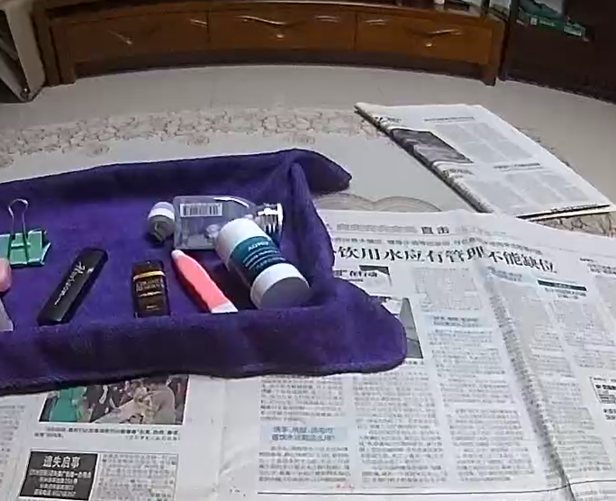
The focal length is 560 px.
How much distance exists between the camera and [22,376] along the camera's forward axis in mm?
299

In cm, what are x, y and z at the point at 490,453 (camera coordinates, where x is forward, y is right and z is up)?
(29.1, 10.8, -11.0)

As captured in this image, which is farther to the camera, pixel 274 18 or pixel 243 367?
pixel 274 18

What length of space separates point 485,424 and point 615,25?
8.482ft

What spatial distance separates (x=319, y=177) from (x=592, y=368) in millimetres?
276

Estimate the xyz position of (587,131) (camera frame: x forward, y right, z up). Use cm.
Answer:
(198.5, 110.0, 53.6)

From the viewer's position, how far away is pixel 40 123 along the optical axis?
176.1cm

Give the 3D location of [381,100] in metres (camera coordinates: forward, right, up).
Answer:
(1.912, 0.264, 0.539)

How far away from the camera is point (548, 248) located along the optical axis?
1.533ft

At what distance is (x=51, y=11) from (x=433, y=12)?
1476mm

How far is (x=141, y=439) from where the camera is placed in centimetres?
28.3

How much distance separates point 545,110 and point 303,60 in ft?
3.195

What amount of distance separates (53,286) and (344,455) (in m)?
0.245

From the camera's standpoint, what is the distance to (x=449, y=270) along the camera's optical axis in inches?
16.76

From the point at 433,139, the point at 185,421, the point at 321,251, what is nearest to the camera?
the point at 185,421

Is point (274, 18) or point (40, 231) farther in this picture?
point (274, 18)

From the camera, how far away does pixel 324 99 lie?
1.884 metres

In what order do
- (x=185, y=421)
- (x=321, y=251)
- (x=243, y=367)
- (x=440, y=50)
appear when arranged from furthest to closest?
1. (x=440, y=50)
2. (x=321, y=251)
3. (x=243, y=367)
4. (x=185, y=421)

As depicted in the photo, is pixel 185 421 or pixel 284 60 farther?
pixel 284 60

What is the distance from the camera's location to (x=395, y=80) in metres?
2.108

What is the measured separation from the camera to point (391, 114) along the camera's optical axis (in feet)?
2.195

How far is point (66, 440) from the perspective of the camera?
0.912 feet

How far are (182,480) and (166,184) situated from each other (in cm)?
28.1
